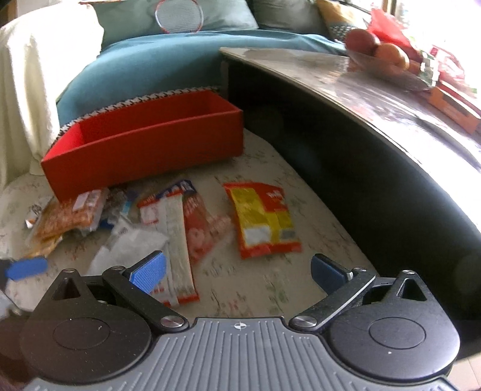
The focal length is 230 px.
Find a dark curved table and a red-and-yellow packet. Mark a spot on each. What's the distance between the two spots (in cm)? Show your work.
Dark curved table: at (376, 156), depth ≈ 17.4 cm
Red-and-yellow packet: at (261, 220), depth ≈ 23.6 cm
Offset in the image plane ≈ 11.7 cm
Depth offset = 23.6 − 17.4 = 6.2 cm
Total distance = √(offset in the image plane² + depth offset²) = √(11.7² + 6.2²) = 13.2 cm
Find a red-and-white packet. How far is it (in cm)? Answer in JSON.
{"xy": [174, 241], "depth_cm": 21.8}
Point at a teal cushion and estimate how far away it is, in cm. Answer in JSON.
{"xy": [156, 66], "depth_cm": 34.8}
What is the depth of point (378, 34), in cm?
38.4
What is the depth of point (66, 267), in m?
0.21
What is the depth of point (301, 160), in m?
0.30
